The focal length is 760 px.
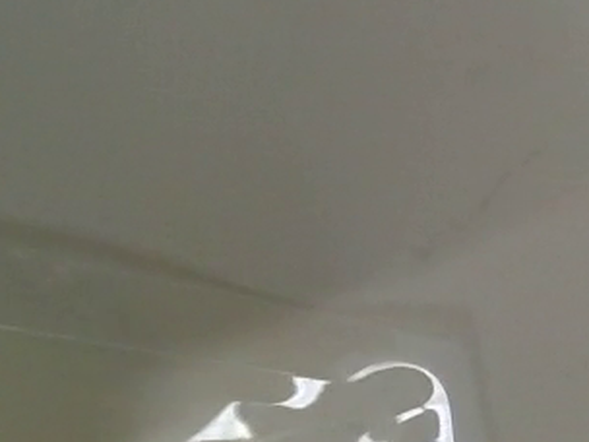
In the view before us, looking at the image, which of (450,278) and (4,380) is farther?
(450,278)

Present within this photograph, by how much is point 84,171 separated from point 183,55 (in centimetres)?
1.9

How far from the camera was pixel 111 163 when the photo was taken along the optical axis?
0.102 m

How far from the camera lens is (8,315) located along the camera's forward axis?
0.101 meters

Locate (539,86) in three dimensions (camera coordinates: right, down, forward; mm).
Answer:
(41, -23, 124)

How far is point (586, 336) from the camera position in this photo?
0.139 meters

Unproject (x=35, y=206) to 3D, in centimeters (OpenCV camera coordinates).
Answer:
(-3.1, -0.2, 9.9)

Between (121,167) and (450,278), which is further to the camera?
(450,278)

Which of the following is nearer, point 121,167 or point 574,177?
point 121,167

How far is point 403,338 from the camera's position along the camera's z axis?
12.3cm

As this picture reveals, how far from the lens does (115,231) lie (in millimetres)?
104

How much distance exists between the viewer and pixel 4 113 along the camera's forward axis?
0.096 meters

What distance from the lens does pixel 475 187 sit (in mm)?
123

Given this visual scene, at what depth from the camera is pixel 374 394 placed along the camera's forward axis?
0.123 m

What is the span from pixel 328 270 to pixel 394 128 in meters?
0.024

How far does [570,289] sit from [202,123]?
0.245 feet

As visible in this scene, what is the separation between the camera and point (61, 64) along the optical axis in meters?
0.097

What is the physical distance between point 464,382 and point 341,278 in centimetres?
3.2

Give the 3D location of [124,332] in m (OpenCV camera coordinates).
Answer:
(-0.022, 0.015, 0.106)

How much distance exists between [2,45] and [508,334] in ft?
0.296

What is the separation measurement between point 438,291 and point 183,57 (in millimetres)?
55
